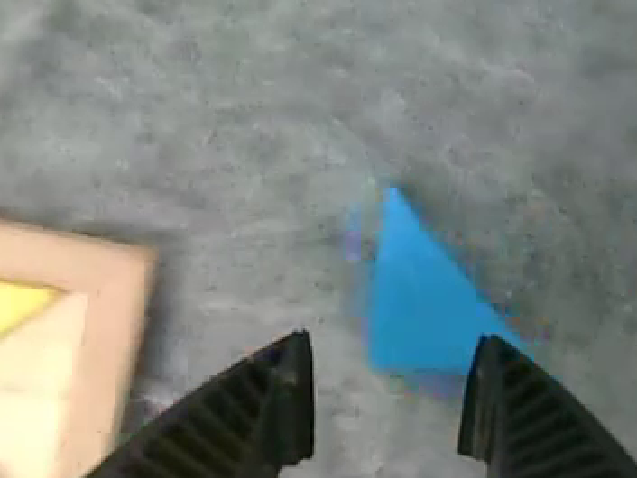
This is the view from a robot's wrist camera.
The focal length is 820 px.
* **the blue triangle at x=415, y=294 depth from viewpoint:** 16 centimetres.
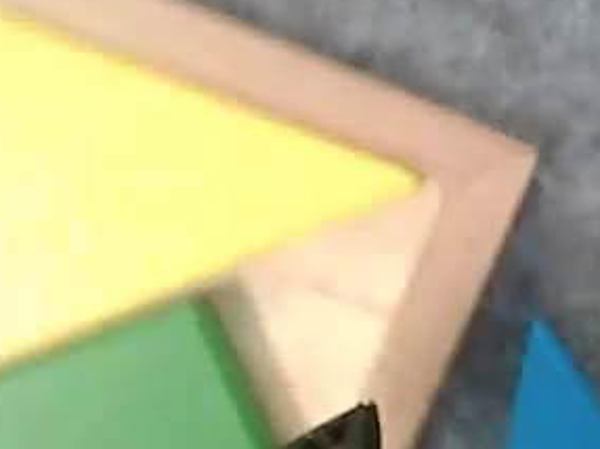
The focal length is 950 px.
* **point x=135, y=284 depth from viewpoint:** 14 centimetres.
